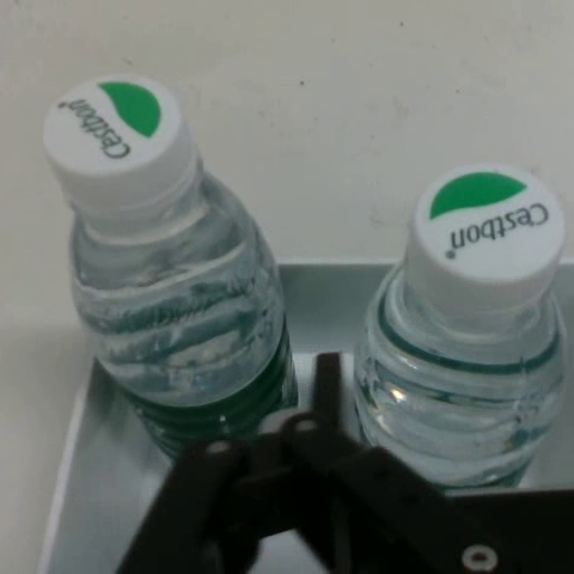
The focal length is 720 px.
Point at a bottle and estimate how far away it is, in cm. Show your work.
Position in the image: (177, 292)
Edges: (73, 298), (252, 222)
Span in pixels = √((252 - 73)² + (298 - 222)²) = 194 px
Real span ≈ 5.2 cm
Distance = focal length × real span / span in pixels = 720 × 5.2 / 194 = 19.3 cm
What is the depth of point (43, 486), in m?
0.312
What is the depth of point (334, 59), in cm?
45.3
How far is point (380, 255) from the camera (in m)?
0.373
